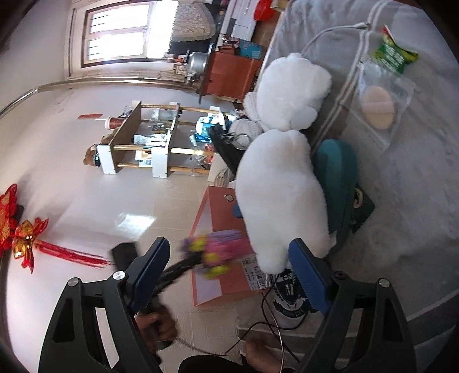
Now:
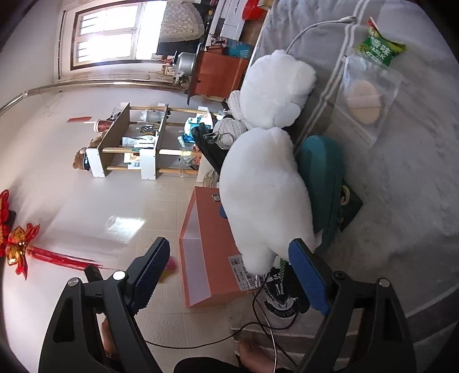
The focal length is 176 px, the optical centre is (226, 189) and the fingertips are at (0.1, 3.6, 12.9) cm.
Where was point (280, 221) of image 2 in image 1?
[298, 221]
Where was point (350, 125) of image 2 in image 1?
[365, 130]
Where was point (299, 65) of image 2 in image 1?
[316, 69]
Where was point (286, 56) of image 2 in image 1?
[303, 59]
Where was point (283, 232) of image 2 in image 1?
[300, 233]
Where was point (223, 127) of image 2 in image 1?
[239, 127]
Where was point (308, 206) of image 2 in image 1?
[324, 207]
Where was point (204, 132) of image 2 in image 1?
[220, 132]
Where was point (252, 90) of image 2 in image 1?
[269, 92]
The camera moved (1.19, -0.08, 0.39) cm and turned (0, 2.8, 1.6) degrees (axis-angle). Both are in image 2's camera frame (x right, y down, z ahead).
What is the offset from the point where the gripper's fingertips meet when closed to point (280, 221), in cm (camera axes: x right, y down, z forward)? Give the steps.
Same point in image 1: (298, 221)
Lens distortion: small
With the camera's turn undone = (298, 221) rotated by (0, -2.8, -1.6) degrees = (289, 219)
Parallax in x = 289 − 280 = 9 px, too small to triangulate
Estimated depth ≈ 16.8 cm
Right of the camera ≈ 5.5 cm
Down from the camera ≈ 3.1 cm
From the fingertips = (right, down, depth) − fingertips = (5.5, 3.1, 16.8) − (0.1, 3.6, 12.9) = (5.4, -0.5, 3.9) cm
Between the fingers? no
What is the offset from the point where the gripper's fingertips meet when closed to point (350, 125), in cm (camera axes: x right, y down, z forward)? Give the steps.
Same point in image 1: (365, 130)
Lens distortion: too large to triangulate
Estimated depth ≈ 16.7 cm
Right of the camera ≈ 15.4 cm
Down from the camera ≈ -7.9 cm
From the fingertips = (right, down, depth) − fingertips = (15.4, -7.9, 16.7) − (0.1, 3.6, 12.9) = (15.3, -11.5, 3.8) cm
Between the fingers? no
